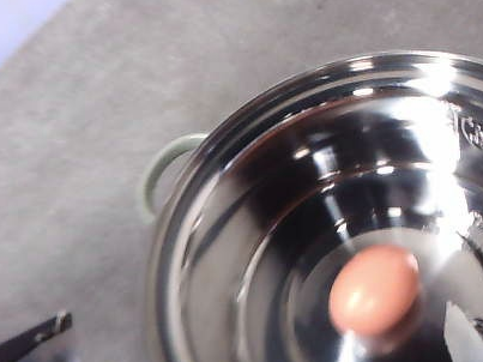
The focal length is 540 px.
Q: In the camera's view, should the gripper head left or right to get from the steamer to the brown egg at 376,288?
A: Right
Q: Does the brown egg at 376,288 appear somewhere other than right of the photo's centre?
A: No
Q: To crop the steamer out of the photo while keeping the brown egg at 376,288, which edge should you trim from: top or bottom?
A: Top
